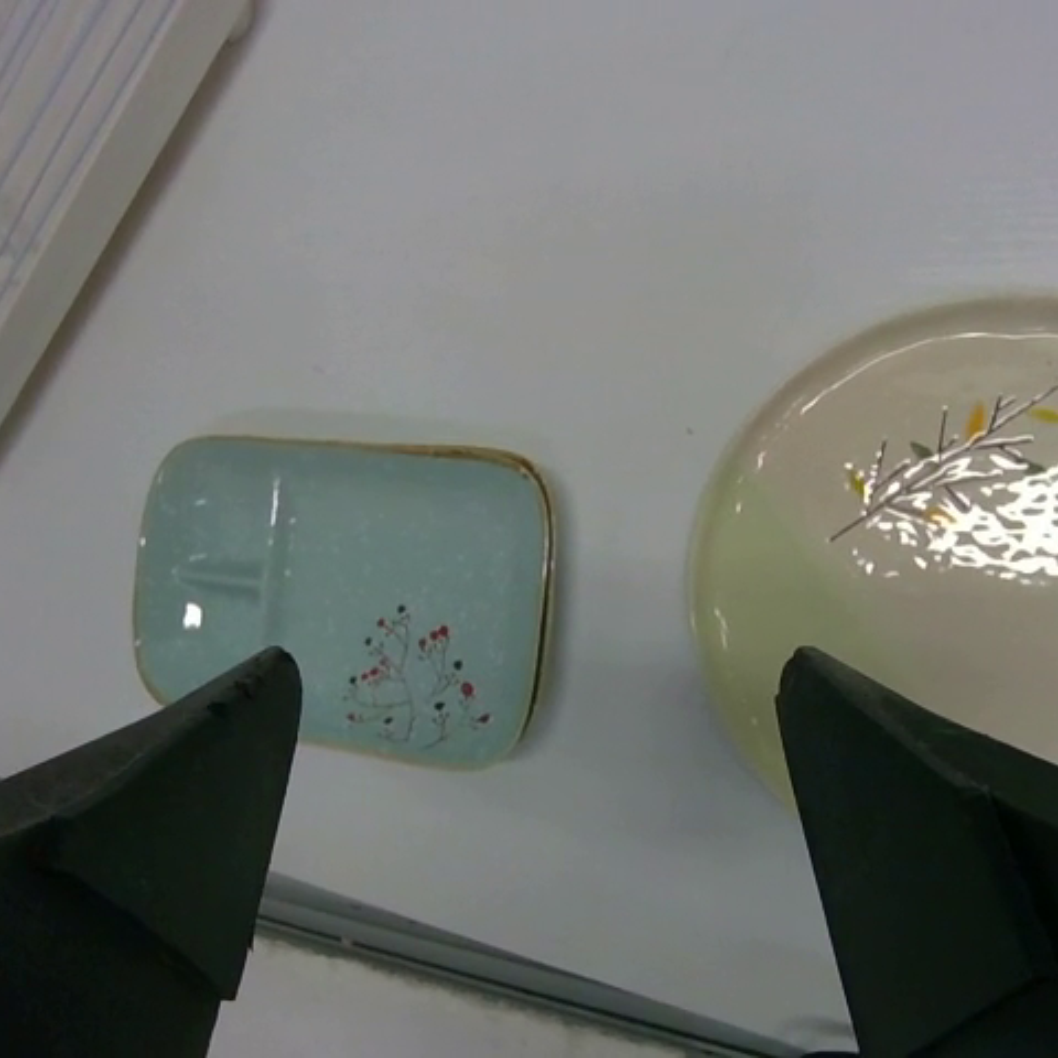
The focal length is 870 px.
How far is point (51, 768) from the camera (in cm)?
9.3
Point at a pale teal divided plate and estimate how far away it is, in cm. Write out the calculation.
Location: (393, 567)
Opposite edges: (330, 743), (354, 446)
Size in pixels = sqrt((354 - 330)**2 + (743 - 446)**2) = 298 px
True size ~ 13.2 cm
Distance = focal length * true size / size in pixels = 870 * 13.2 / 298 = 38.5 cm
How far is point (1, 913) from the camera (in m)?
0.07
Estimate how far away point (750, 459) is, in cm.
34.2
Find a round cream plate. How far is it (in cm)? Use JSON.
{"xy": [986, 505], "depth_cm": 30.6}
